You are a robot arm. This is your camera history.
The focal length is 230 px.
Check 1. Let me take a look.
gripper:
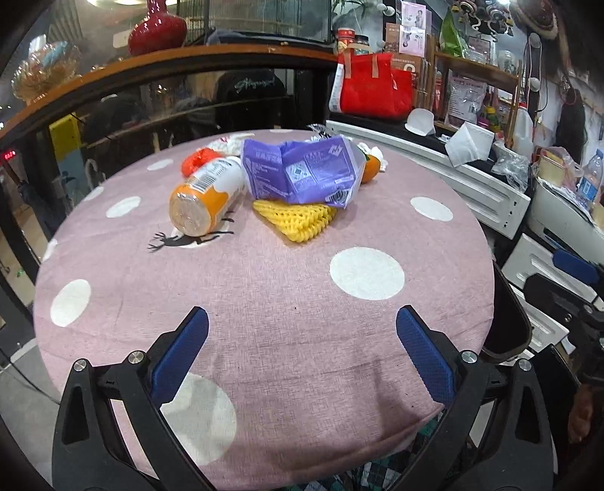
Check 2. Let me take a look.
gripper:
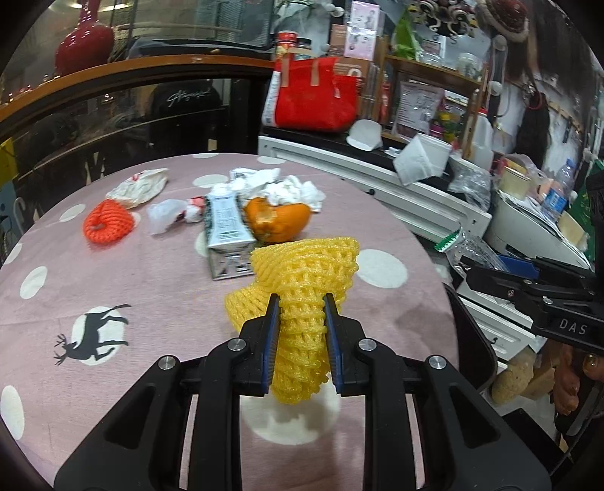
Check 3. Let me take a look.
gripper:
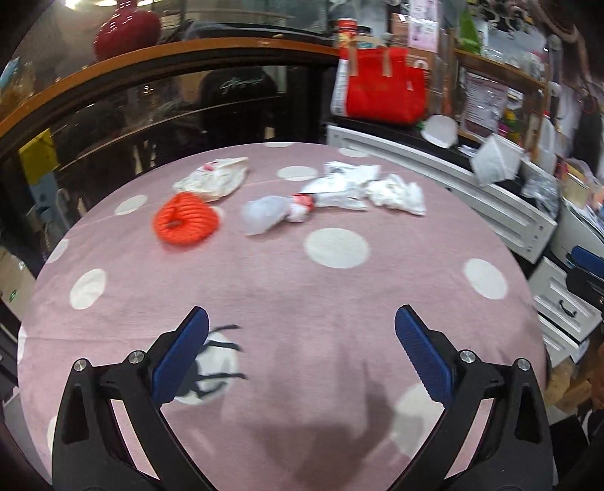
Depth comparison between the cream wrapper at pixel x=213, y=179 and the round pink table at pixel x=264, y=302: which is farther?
That's the cream wrapper.

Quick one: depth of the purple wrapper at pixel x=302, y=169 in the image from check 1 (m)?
0.240 m, roughly.

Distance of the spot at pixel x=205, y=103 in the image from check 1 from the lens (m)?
Looks like 1.074 m.

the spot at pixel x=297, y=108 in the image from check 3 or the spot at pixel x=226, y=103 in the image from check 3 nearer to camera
The spot at pixel x=226, y=103 in the image from check 3, it seems.

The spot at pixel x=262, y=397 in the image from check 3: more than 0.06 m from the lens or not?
yes

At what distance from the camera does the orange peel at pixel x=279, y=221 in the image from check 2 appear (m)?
The depth is 0.252 m.

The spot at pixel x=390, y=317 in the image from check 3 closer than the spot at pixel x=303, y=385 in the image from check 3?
no

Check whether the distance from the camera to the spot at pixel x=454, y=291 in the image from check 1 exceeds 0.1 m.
yes

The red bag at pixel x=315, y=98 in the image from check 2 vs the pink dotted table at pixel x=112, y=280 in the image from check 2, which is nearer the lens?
Looks like the pink dotted table.

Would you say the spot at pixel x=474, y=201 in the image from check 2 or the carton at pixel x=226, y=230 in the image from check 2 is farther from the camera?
The spot at pixel x=474, y=201 in the image from check 2 is further.

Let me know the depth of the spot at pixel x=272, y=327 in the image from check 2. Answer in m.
That's 0.091 m.

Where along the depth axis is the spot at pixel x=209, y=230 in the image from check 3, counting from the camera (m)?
It's 0.264 m away.

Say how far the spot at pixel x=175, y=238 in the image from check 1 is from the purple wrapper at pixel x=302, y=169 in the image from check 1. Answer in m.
~0.162 m

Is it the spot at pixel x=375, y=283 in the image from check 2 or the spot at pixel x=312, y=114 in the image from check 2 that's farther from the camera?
The spot at pixel x=312, y=114 in the image from check 2 is the farther one.

